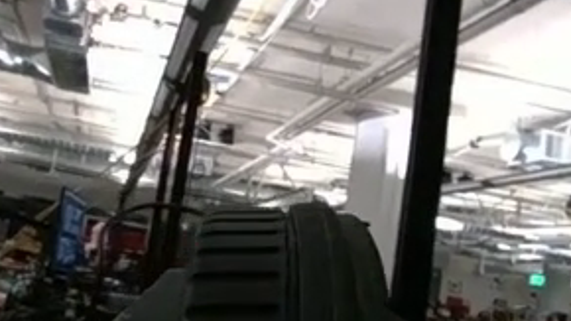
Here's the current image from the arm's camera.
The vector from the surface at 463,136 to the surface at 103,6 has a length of 3.32 metres.
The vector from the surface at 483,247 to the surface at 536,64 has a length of 2.28 metres.
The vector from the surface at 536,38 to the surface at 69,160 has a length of 3.89 metres.
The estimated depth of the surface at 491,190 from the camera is 6.29 metres.
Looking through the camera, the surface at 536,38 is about 4.20 metres away.
